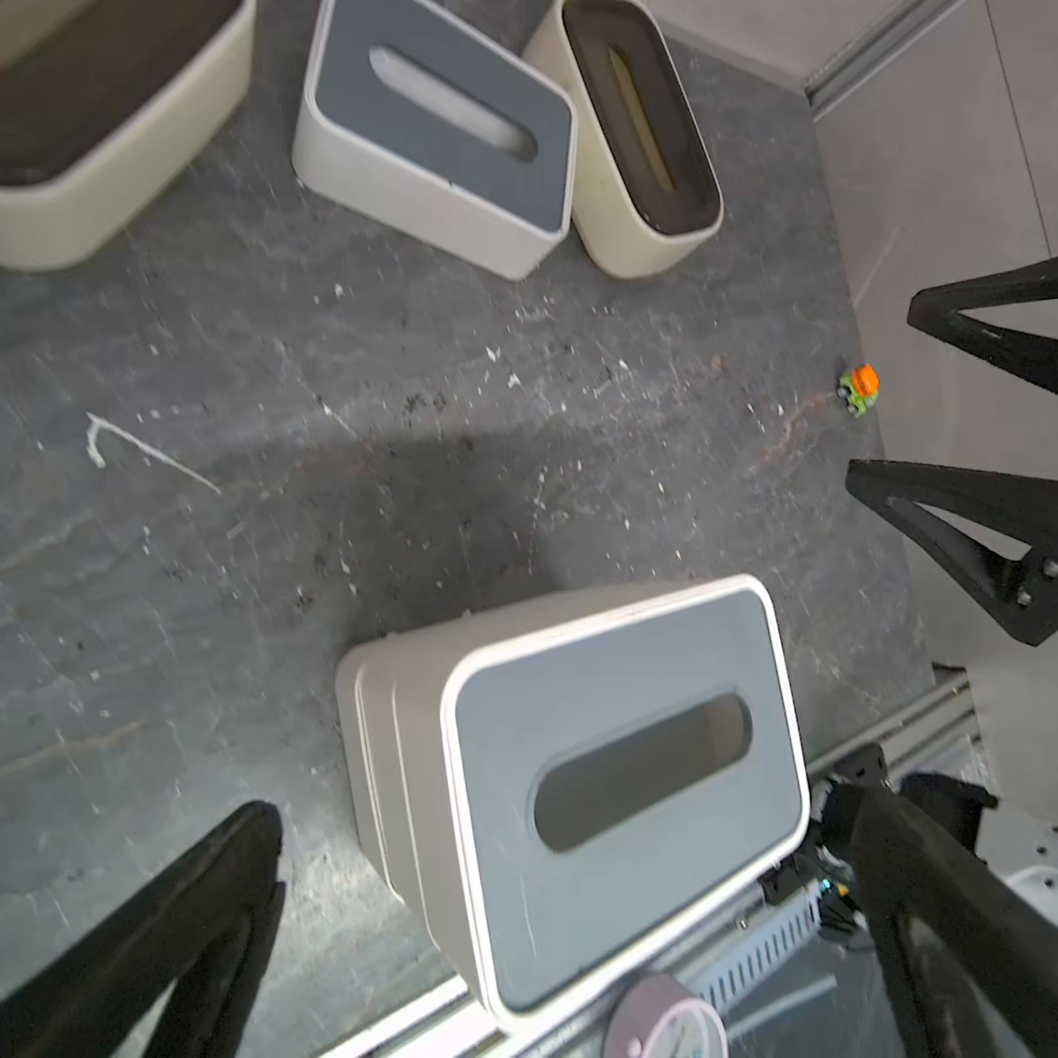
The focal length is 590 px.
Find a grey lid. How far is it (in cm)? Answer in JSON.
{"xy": [547, 707], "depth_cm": 22.8}
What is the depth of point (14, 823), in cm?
27.1
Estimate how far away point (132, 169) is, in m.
0.297
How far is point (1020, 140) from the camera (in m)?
0.640
